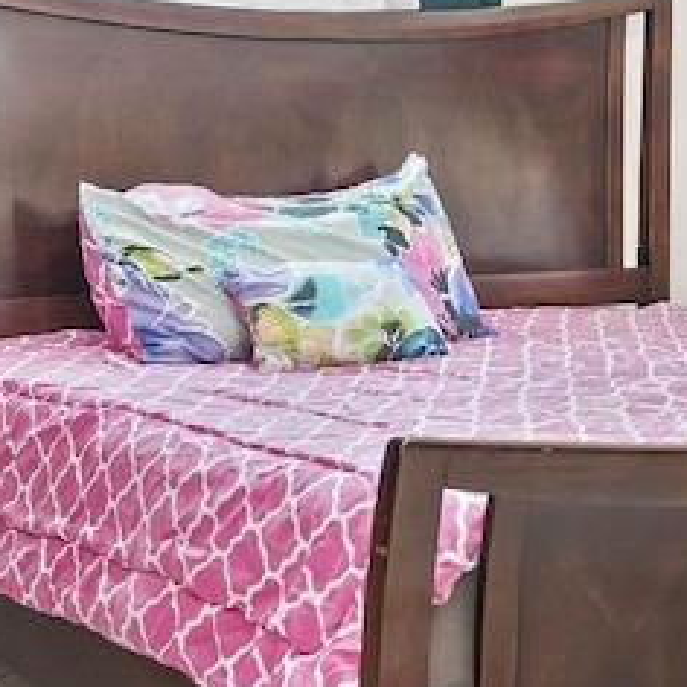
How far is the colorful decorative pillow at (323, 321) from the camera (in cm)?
319.3
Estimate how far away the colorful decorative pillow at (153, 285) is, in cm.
326.6
